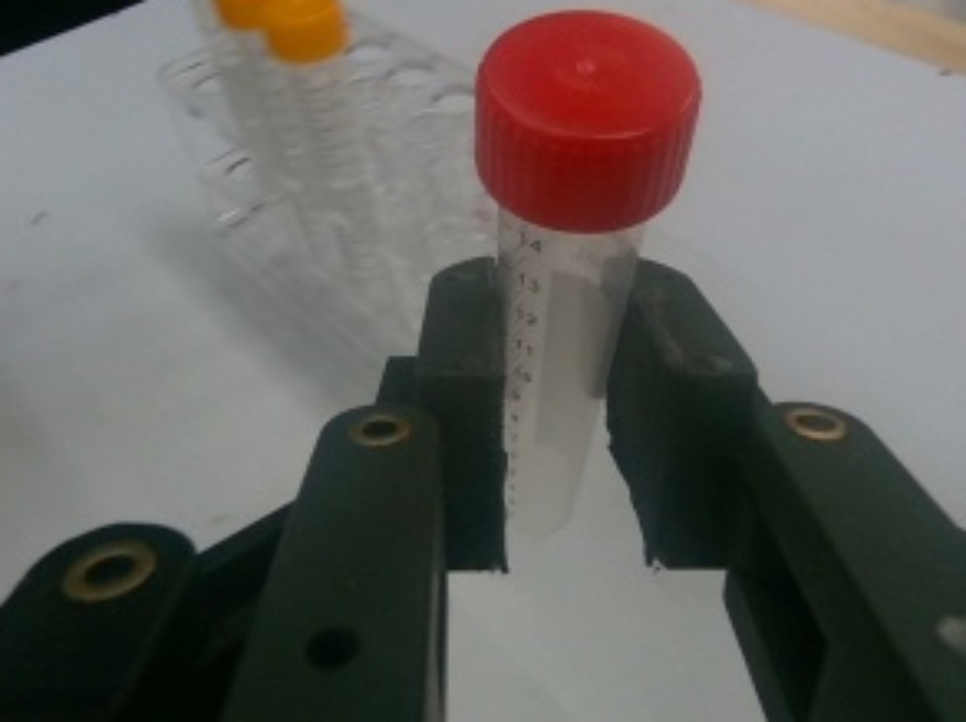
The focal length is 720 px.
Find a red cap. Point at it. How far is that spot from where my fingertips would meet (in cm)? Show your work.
Where the fingertips would meet: at (560, 368), depth ~ 11.2 cm
Red cap: at (588, 80), depth ~ 6.2 cm
Forward = object depth - fingertip depth = 6.2 - 11.2 = -5.0 cm
Right of the fingertips ~ -0.2 cm
Down from the fingertips ~ -2.8 cm
Total distance = sqrt(forward**2 + right**2 + down**2) = sqrt((-5.0)**2 + (-0.2)**2 + (-2.8)**2) = 5.7 cm
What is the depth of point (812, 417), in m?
0.075
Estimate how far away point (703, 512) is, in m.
0.080
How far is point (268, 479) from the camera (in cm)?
22.8
